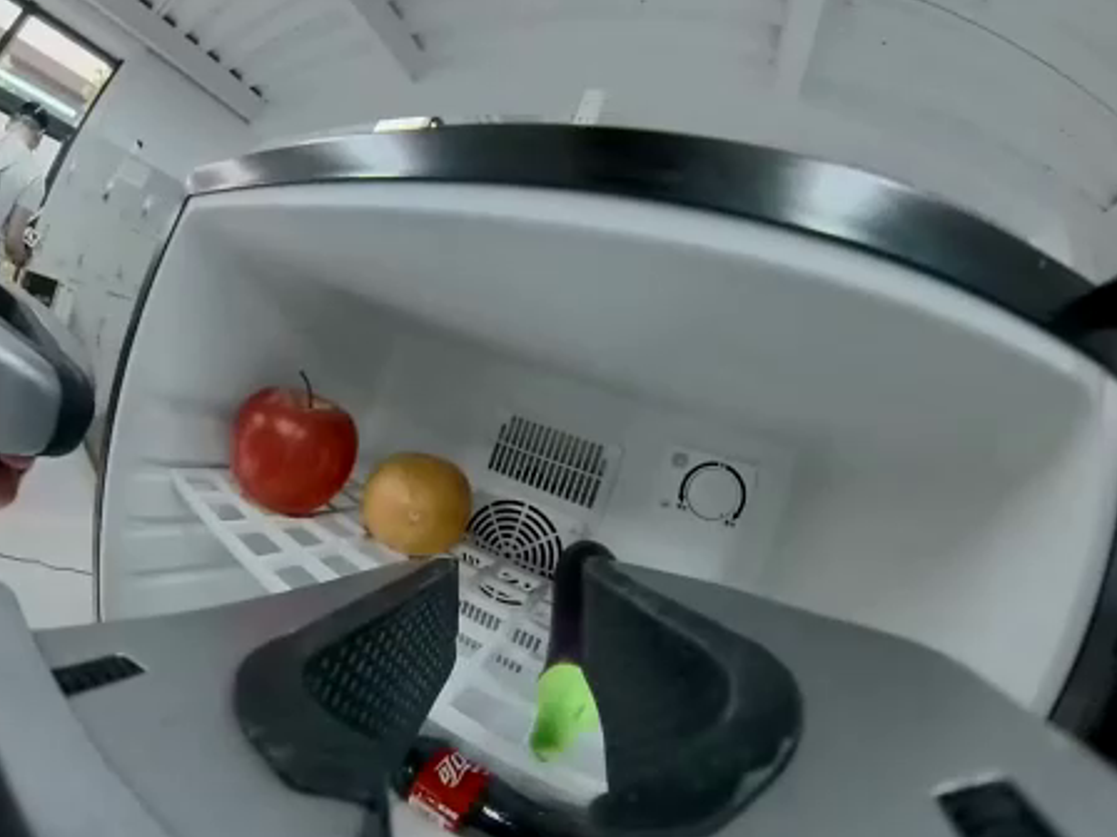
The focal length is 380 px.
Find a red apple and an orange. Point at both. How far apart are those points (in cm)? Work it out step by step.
Red apple: pixel (297, 449), depth ~ 18.9 cm
Orange: pixel (417, 501), depth ~ 19.1 cm
Offset across the image ~ 7.3 cm
Depth offset = 19.1 - 18.9 = 0.2 cm
Total distance = sqrt(offset across the image**2 + depth offset**2) = sqrt(7.3**2 + 0.2**2) = 7.3 cm
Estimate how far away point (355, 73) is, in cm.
192.4
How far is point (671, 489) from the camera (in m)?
0.242
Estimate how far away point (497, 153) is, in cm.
8.7
